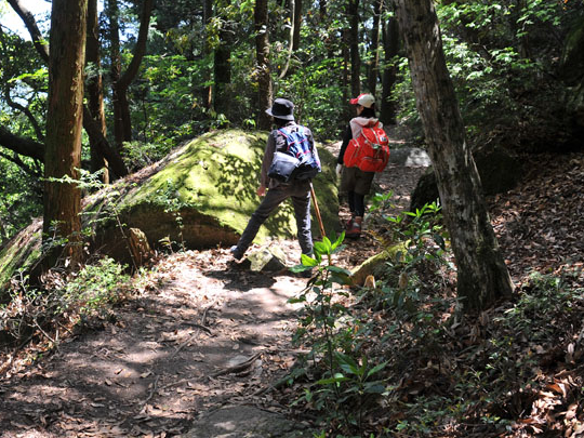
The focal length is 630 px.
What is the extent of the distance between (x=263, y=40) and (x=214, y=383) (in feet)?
26.3

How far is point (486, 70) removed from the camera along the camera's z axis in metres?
9.25

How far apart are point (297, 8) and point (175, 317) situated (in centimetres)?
950

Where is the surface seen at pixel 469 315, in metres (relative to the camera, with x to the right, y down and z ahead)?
(1.43, 0.77, 5.35)

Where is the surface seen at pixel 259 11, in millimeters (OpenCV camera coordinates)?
(-663, -4143, 12367)

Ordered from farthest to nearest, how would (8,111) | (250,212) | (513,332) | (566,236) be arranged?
(8,111), (250,212), (566,236), (513,332)

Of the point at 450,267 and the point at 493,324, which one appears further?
the point at 450,267

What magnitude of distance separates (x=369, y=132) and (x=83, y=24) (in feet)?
14.1

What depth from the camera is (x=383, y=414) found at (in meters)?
4.75

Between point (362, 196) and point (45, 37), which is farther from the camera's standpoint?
point (45, 37)

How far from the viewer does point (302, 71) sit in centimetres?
1637

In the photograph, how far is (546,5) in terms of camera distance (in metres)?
9.55

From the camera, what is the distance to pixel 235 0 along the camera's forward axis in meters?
13.7

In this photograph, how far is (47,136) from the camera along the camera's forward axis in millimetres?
7524

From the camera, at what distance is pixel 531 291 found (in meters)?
5.37

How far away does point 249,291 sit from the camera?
319 inches

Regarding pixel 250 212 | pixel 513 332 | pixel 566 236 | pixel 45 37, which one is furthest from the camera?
pixel 45 37

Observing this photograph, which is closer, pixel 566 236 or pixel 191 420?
pixel 191 420

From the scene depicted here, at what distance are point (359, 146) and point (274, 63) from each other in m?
4.38

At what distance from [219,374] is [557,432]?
3289 millimetres

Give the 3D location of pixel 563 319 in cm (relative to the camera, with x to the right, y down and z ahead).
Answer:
(188, 69, 465)

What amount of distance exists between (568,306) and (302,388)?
2.21 metres

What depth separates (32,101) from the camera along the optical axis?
18.0 m
